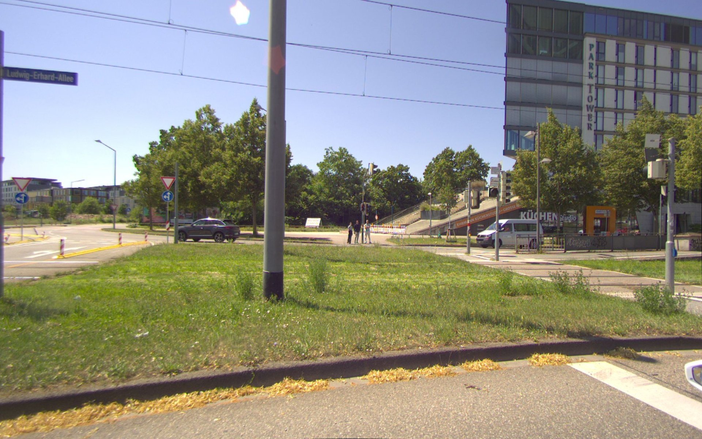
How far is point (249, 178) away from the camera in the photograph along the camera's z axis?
33454 mm

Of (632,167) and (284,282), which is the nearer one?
(284,282)

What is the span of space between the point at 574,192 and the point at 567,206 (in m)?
1.94

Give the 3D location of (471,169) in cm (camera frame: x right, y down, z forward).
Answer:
(2430, -1053, 7429)

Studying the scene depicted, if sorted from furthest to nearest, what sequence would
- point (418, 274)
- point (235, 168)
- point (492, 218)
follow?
point (492, 218) > point (235, 168) > point (418, 274)

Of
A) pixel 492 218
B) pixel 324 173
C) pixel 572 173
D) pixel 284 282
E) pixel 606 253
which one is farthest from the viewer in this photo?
pixel 324 173

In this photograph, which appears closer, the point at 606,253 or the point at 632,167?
the point at 606,253

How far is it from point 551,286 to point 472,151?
237ft

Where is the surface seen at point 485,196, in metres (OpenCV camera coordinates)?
(6.56, -1.23, 17.95)

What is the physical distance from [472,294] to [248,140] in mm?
28701

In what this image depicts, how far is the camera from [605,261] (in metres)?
15.1

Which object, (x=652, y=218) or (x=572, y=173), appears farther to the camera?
(x=652, y=218)

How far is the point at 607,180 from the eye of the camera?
3514cm

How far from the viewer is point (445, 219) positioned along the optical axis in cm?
4713

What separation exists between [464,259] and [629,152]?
30.1 metres

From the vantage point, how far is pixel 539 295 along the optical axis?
25.5ft

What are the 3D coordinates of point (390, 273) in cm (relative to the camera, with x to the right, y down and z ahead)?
(102, 136, 1003)

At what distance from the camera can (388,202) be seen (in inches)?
2710

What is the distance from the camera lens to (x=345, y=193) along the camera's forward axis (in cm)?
6993

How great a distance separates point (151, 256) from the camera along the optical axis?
11882 millimetres

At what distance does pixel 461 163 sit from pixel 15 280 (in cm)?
7961

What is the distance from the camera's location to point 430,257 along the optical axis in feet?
47.3

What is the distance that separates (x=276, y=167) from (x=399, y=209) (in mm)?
39161
